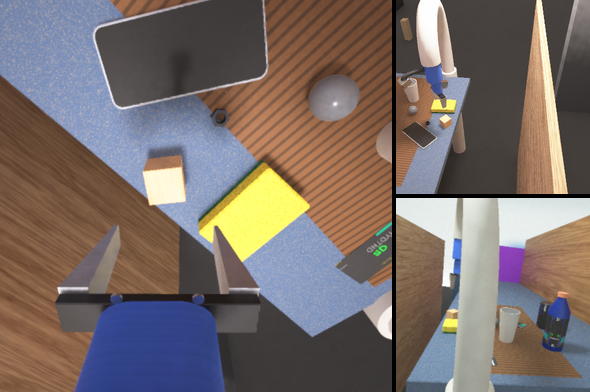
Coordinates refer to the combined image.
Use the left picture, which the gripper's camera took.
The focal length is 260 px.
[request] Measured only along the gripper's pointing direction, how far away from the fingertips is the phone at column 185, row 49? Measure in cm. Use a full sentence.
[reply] Ignoring sideways offset, the phone at column 185, row 49 is ahead of the fingertips along the approach axis by 11.1 cm.
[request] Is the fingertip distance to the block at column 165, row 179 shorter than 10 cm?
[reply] yes
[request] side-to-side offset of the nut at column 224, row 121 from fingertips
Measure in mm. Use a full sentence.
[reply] To line the gripper up with the nut at column 224, row 121, it needs to move 52 mm to the right.
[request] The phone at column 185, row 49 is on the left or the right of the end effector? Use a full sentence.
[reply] For alignment with the phone at column 185, row 49, the direction of travel is right.
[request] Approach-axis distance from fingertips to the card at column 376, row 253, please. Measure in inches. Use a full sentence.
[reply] The forward distance from the fingertips along the gripper's pointing direction to the card at column 376, row 253 is 4.9 in.
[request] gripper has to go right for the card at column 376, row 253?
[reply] yes
